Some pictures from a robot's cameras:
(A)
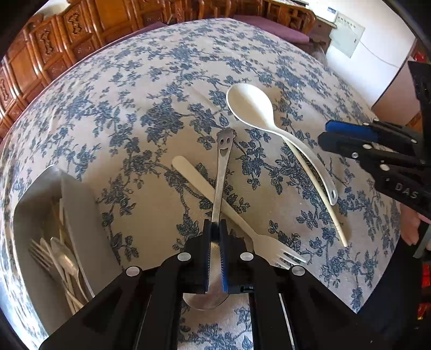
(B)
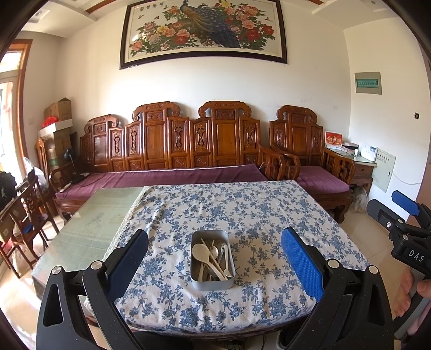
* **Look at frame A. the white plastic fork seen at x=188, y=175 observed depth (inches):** 6
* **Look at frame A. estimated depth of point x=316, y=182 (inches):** 6
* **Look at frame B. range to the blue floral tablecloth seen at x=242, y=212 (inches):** 29
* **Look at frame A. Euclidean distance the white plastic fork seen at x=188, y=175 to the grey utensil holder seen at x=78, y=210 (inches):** 4
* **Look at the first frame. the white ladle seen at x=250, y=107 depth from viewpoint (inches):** 7
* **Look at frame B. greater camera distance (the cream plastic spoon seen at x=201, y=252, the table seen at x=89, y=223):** table
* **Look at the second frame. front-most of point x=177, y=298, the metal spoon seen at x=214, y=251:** point x=177, y=298
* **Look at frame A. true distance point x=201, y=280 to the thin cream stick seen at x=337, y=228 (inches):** 6
